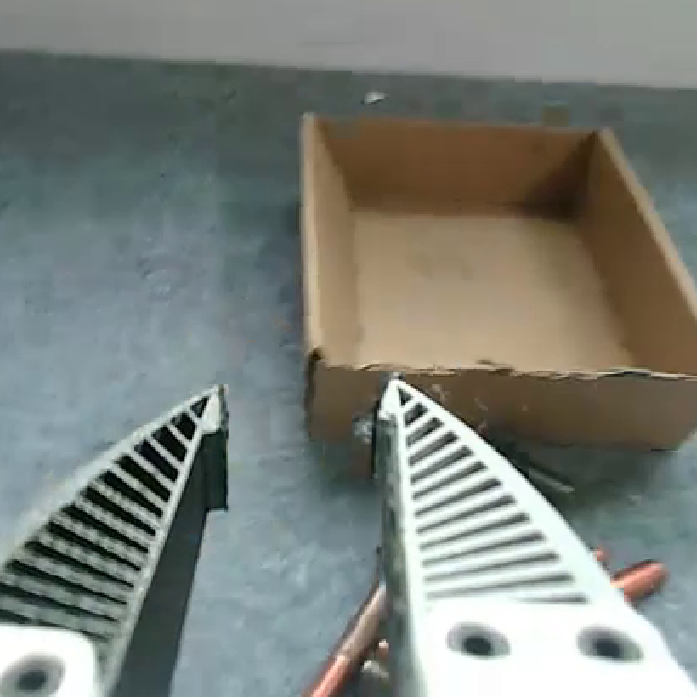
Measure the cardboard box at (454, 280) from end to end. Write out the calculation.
True size ≈ 15.4 cm
Endpoints: (305, 277), (694, 286)
Size in pixels = √((694 − 305)² + (286 − 277)²) = 389 px
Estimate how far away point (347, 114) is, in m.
0.465
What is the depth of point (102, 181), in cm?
41.1
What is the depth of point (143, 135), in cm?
44.1
